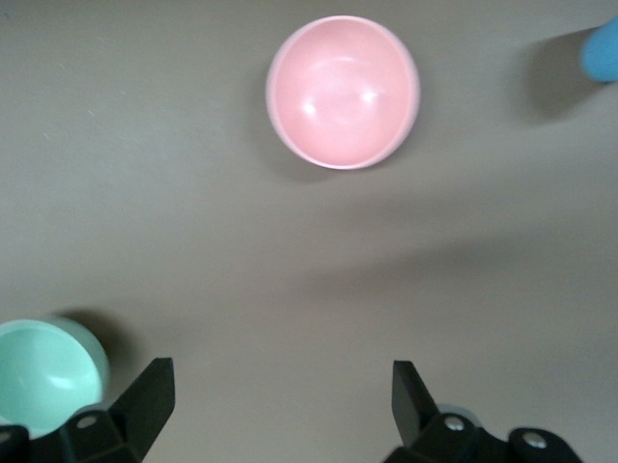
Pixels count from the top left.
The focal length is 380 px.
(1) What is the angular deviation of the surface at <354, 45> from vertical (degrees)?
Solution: 39
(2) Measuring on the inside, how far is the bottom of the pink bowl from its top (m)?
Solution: 0.041
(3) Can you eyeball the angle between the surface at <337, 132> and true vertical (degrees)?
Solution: 71
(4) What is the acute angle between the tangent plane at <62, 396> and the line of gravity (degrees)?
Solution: 69
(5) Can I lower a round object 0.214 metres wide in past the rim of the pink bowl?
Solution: No.
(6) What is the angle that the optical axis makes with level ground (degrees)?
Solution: 79
